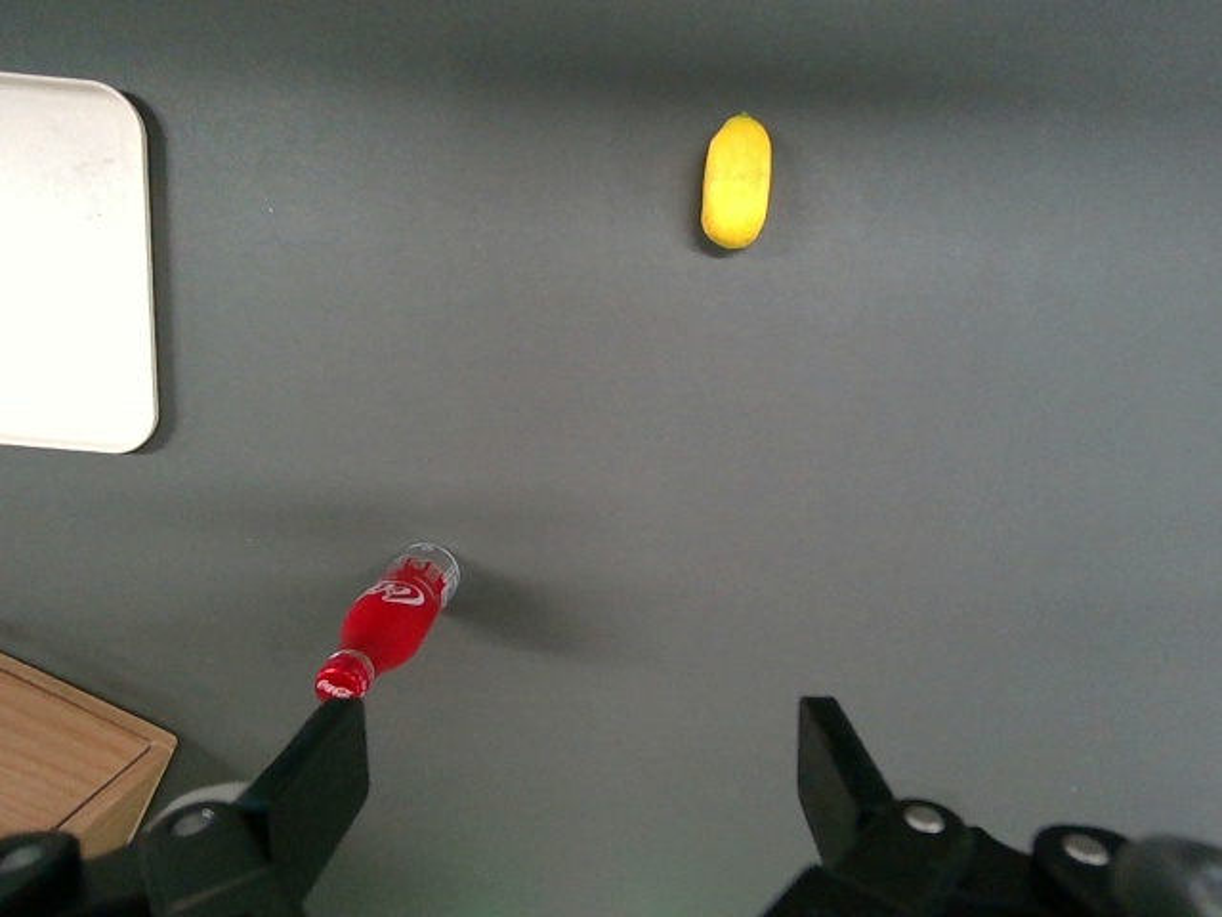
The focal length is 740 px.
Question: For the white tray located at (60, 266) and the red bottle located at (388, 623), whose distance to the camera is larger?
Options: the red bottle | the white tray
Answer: the white tray

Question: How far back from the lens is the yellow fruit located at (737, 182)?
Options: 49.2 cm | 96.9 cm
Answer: 49.2 cm

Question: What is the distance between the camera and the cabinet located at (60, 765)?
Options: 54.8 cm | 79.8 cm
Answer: 54.8 cm

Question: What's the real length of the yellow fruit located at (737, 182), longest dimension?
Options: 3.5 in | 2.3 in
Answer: 3.5 in

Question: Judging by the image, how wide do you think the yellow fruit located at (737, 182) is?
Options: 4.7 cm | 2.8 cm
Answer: 4.7 cm

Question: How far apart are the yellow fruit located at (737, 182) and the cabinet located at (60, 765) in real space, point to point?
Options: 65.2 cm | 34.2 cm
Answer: 65.2 cm

